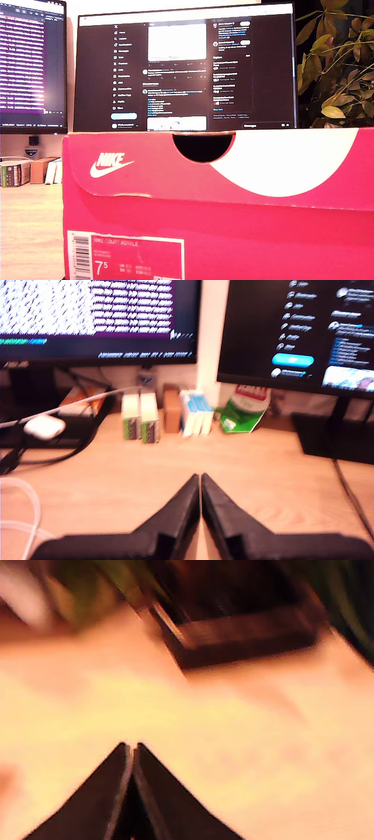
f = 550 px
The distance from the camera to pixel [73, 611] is 50.0cm.
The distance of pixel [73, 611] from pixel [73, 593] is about 1.8cm.
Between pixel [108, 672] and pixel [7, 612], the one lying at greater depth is pixel [7, 612].
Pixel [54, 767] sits 37.0cm from the camera.
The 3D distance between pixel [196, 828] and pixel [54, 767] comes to 29.2cm.
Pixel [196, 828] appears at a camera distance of 9.3cm.
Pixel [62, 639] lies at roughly 50.9cm from the camera.
